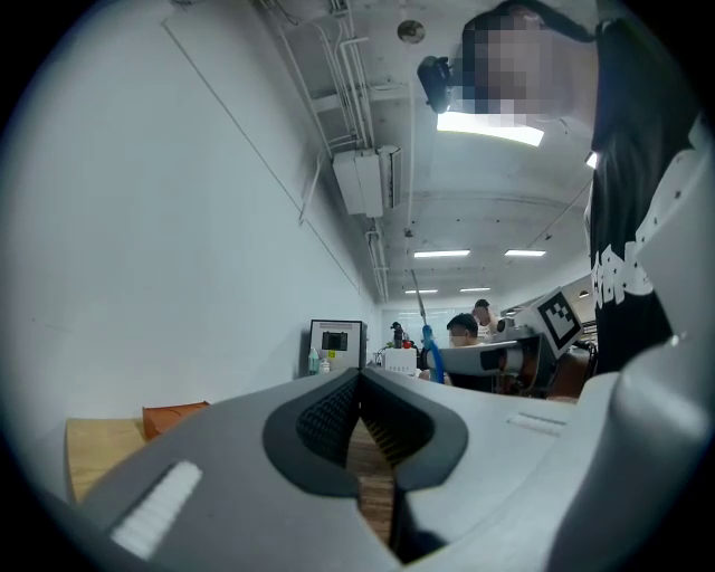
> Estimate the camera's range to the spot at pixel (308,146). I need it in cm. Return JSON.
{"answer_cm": 148.8}
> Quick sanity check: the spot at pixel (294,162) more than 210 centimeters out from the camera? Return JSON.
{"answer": false}
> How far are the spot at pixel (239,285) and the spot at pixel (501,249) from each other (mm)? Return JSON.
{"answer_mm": 6229}
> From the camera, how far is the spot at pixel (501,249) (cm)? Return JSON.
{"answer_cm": 424.0}
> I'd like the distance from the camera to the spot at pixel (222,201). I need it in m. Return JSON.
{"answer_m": 0.646}
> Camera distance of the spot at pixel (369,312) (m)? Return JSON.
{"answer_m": 5.070}
